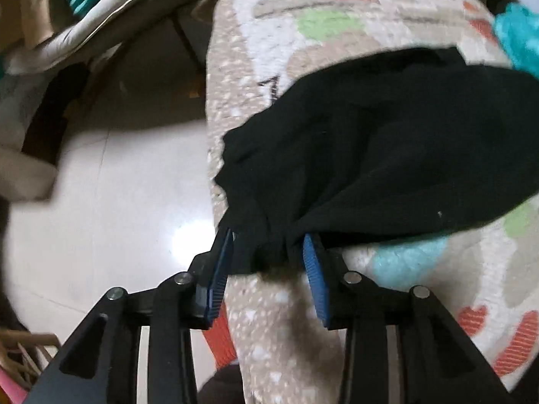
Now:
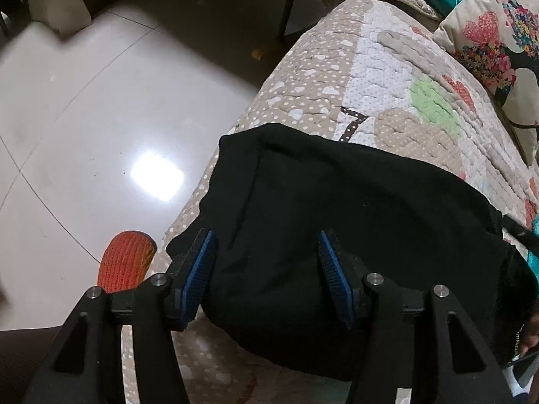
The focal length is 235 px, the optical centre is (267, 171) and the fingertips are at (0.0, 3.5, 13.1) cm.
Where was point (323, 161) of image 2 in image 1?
[273, 126]
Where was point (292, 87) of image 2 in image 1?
[222, 98]
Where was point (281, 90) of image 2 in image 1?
[218, 105]
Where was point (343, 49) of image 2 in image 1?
[235, 45]
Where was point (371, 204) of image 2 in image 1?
[328, 128]
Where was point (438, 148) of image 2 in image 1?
[348, 49]
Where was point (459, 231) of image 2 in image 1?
[412, 91]
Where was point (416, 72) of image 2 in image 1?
[296, 12]
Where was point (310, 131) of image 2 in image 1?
[250, 114]
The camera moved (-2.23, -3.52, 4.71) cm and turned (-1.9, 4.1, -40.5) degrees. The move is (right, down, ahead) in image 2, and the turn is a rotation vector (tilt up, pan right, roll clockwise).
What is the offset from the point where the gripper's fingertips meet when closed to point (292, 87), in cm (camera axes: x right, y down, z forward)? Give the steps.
Match in image 1: (222, 98)
Lens distortion: small
With the camera's turn undone = (222, 98) rotated by (1.9, -4.1, 40.5) degrees = (268, 72)
Shift in x = 268 - 292 = -24 px
Pixels from centre = 268 - 267 = 1 px
Depth = (focal length × move right - pixels from centre × move ahead) / shift = (235 × (-2.23) - 1 × 4.71) / (-24) = (-524.05 - 4.71) / (-24) = -528.76 / (-24) = 22.0 cm
Right of the camera ≈ 2.4 cm
Down from the camera ≈ -8.3 cm
Offset = (right, down, depth) - fingertips = (2.4, -8.3, 22.0) - (0.0, 3.5, 13.1) = (2.4, -11.8, 8.9) cm
Between the fingers? no
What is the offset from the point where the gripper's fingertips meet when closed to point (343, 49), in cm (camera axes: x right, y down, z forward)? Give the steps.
Match in image 1: (235, 45)
Lens distortion: too large to triangulate
Estimated depth ≈ 22.7 cm
Right of the camera ≈ 8.4 cm
Down from the camera ≈ -13.6 cm
Offset = (right, down, depth) - fingertips = (8.4, -13.6, 22.7) - (0.0, 3.5, 13.1) = (8.4, -17.1, 9.6) cm
Between the fingers? no
